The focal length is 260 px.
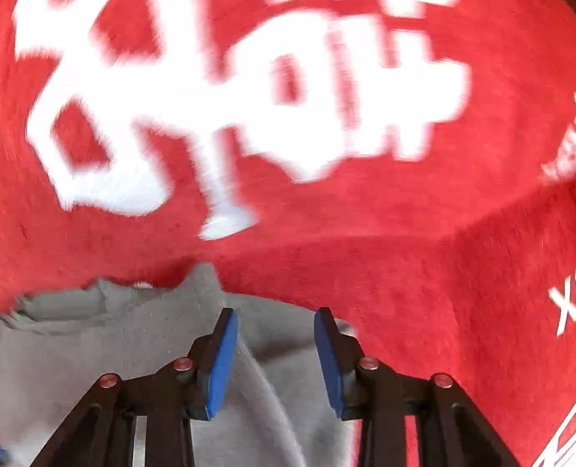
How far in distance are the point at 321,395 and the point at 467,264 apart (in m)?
0.165

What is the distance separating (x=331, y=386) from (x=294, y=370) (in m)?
0.086

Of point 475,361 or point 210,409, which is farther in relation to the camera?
point 475,361

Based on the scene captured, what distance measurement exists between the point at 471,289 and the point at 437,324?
0.151 ft

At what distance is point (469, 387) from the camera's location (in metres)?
0.148

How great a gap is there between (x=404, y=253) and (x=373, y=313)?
0.056 m

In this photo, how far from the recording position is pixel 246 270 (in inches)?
7.03

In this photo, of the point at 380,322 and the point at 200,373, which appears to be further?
the point at 380,322

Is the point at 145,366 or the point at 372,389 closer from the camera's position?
the point at 372,389

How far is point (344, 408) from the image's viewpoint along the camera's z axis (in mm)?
62

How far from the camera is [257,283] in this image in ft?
0.582

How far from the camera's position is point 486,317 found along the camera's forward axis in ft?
0.531

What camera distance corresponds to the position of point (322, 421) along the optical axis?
5.26 inches

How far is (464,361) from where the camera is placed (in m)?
0.159

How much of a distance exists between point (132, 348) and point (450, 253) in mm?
273

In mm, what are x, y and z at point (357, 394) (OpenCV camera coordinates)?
(23, 50, 66)

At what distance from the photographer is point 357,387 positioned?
0.068 m

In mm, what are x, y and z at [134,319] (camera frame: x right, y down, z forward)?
(-118, 66, 161)

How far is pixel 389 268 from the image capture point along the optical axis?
189 millimetres

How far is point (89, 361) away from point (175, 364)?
156 mm

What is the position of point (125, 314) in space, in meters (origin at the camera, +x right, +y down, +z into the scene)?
(-0.128, 0.063, 0.163)
